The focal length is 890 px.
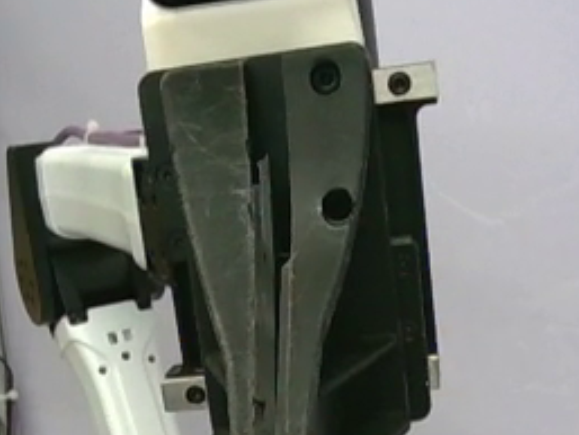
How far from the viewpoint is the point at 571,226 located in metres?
0.772

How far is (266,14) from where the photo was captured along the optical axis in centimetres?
23.6

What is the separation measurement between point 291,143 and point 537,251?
1.999 ft

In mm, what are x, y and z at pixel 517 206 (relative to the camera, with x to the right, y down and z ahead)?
(197, -8, 772)

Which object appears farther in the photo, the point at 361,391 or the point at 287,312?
the point at 361,391

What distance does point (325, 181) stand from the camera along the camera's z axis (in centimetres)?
21.1

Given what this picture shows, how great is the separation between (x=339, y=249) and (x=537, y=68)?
1.907 ft

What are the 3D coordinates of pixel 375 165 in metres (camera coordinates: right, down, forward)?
(0.021, -0.012, 0.223)

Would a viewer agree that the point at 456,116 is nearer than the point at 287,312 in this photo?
No

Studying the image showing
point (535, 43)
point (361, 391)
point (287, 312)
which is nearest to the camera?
point (287, 312)

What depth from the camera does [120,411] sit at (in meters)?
0.560

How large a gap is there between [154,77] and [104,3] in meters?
0.547

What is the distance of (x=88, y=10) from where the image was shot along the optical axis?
29.67 inches

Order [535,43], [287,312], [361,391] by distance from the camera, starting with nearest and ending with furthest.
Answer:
[287,312]
[361,391]
[535,43]

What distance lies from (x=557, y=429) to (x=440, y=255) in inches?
8.40

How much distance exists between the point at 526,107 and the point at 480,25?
0.076 metres

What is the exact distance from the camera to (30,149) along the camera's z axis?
0.567 m

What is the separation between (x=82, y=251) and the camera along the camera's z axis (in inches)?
22.46

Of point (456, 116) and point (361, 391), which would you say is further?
point (456, 116)

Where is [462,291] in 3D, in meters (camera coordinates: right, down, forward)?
(0.157, 0.068, 0.799)

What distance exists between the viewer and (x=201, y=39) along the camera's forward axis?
238 millimetres

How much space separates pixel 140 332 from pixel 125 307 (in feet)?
0.063

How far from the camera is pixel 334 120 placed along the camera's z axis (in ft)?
0.708
